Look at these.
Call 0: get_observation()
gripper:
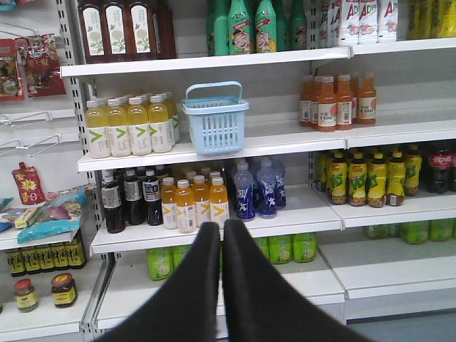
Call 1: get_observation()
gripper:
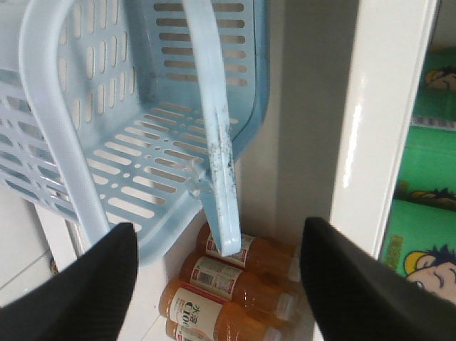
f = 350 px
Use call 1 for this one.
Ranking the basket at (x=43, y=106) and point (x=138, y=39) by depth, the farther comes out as point (x=138, y=39).
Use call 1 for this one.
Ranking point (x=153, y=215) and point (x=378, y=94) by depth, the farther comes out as point (x=153, y=215).
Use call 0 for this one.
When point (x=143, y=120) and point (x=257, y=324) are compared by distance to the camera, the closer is point (x=257, y=324).
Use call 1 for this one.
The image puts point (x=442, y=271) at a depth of 0.7 feet.
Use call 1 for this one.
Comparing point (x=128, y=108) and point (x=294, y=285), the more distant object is point (x=294, y=285).
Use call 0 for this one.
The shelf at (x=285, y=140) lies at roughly 4.0 feet from the camera.
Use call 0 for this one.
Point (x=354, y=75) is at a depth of 4.5 feet.
